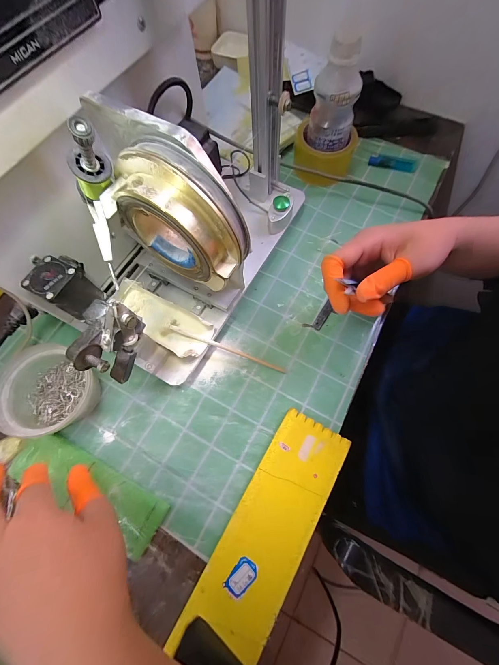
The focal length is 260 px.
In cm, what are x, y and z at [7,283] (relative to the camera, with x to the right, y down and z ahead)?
(-23.2, -4.6, 26.7)

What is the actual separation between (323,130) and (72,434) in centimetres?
52.9

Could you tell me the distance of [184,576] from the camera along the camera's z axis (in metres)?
0.261

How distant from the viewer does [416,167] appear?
44.2cm

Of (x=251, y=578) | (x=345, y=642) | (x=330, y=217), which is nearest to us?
(x=251, y=578)

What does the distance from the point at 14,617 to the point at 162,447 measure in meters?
0.157

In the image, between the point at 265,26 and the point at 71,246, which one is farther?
the point at 71,246

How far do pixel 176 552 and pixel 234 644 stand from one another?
0.306 feet

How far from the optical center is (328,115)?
1.208ft

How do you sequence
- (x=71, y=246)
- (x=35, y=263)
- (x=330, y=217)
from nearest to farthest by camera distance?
(x=35, y=263) → (x=71, y=246) → (x=330, y=217)

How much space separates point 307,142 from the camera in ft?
1.370

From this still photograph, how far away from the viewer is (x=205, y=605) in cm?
23.9

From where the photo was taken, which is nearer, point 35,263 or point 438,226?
point 438,226

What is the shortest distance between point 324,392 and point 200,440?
164mm

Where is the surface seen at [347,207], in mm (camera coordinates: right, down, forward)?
(161, -202, 424)

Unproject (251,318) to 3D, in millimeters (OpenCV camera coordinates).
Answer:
(4, -18, 364)

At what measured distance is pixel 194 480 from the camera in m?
0.291

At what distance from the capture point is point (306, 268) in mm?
390

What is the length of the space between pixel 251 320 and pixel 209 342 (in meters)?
0.069

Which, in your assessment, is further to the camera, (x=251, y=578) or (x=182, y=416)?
(x=182, y=416)

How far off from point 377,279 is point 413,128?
44.8 cm

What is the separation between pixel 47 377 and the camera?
1.055 feet

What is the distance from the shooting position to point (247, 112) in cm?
47.4
